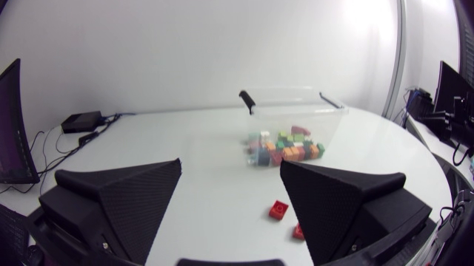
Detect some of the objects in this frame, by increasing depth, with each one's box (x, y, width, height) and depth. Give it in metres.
- red toy block: [293, 223, 11, 17], 0.245 m
- red toy block: [269, 200, 19, 20], 0.299 m
- clear plastic bin: [239, 87, 109, 80], 0.366 m
- red toy block: [291, 126, 19, 10], 0.384 m
- green toy block: [278, 131, 9, 9], 0.387 m
- green toy block: [293, 134, 11, 8], 0.402 m
- red toy block: [270, 152, 13, 14], 0.429 m

